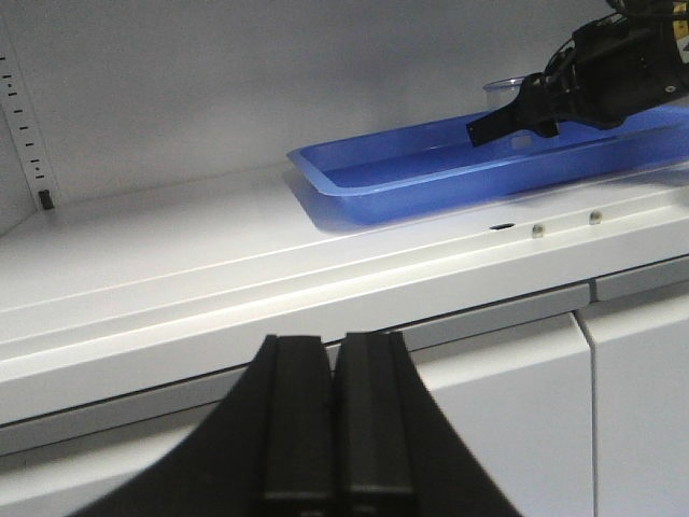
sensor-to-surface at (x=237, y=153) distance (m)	0.70
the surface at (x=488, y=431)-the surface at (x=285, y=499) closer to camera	surface at (x=285, y=499)
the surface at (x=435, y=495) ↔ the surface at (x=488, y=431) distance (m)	0.29
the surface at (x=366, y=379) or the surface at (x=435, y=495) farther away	surface at (x=366, y=379)
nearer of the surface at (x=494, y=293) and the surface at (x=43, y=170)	surface at (x=494, y=293)
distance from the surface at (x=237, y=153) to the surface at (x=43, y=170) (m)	0.23
